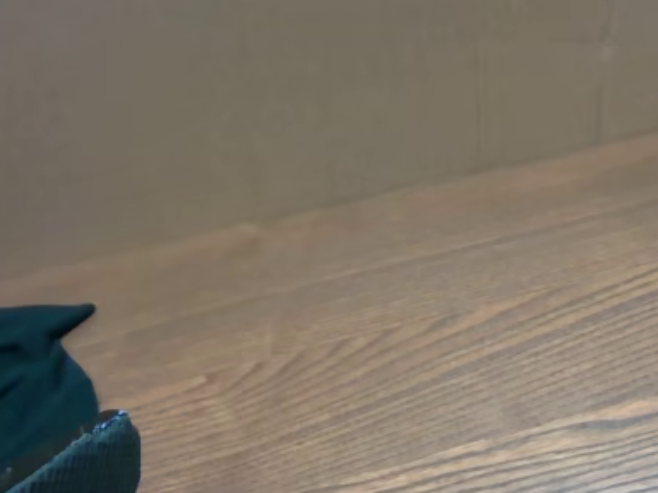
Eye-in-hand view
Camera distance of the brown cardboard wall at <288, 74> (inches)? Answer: 21.6 in
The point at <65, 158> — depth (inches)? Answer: 22.5 in
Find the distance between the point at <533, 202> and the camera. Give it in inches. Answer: 20.6 in
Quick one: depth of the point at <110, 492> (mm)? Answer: 93 mm
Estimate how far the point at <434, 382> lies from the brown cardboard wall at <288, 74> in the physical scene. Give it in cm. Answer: 34.0 cm
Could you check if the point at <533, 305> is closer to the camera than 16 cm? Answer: no
